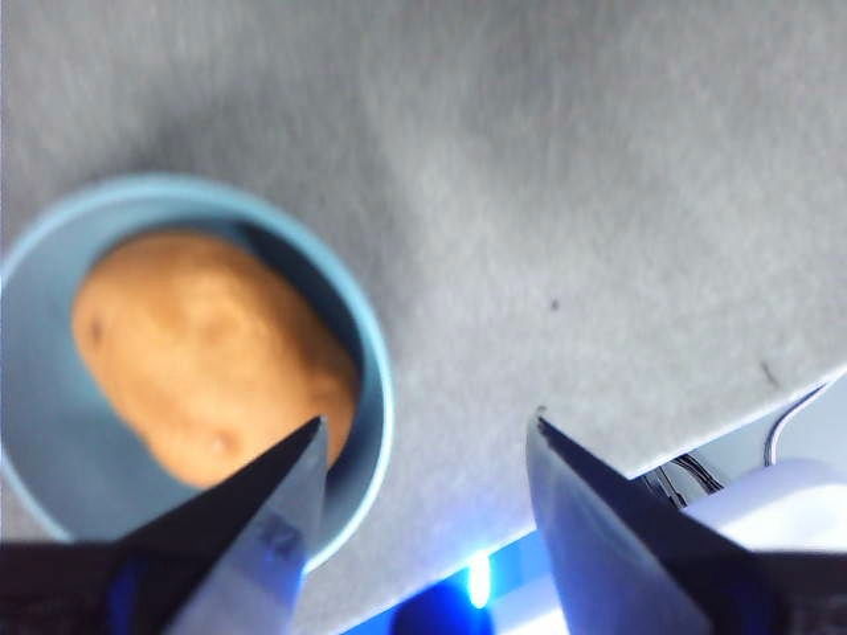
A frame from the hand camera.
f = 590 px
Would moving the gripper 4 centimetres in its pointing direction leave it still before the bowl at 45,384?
Yep
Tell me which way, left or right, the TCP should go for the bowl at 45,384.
left
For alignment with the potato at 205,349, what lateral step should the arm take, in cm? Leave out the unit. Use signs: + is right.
-6.5
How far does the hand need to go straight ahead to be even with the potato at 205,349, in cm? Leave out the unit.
3.9
